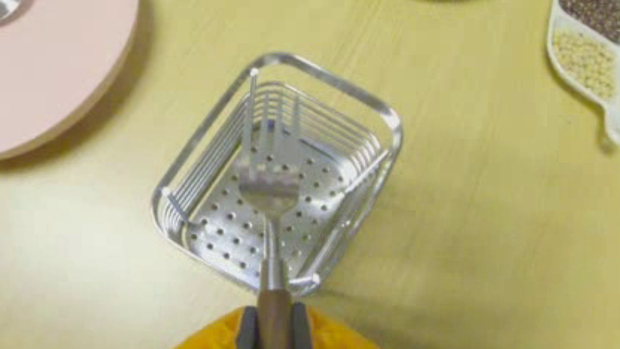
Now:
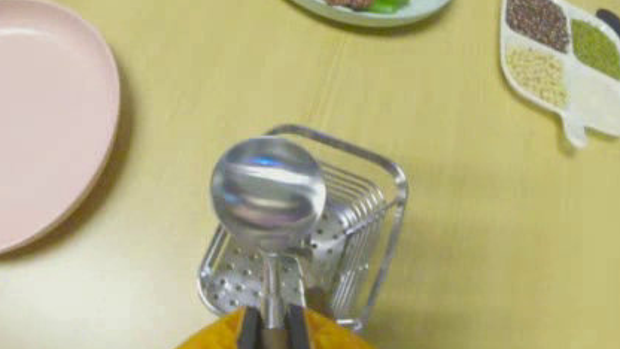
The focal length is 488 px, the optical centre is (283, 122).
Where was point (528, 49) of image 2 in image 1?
[578, 34]
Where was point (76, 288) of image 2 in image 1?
[57, 208]
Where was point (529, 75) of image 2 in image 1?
[576, 60]
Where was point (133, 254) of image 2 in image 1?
[119, 181]
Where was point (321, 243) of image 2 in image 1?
[316, 199]
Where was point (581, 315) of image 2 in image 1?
[585, 324]
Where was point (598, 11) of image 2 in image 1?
out of view
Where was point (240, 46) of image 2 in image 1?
out of view
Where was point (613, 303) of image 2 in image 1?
out of view
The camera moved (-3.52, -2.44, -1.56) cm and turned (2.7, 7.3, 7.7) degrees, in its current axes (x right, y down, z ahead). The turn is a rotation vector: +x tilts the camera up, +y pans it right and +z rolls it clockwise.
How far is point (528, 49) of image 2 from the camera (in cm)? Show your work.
In image 1: (578, 34)
Lens distortion: too large to triangulate
Depth by eye ≈ 39.7 cm
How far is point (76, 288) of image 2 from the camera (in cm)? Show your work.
In image 1: (57, 208)
Lens distortion: too large to triangulate
Depth by eye ≈ 27.1 cm
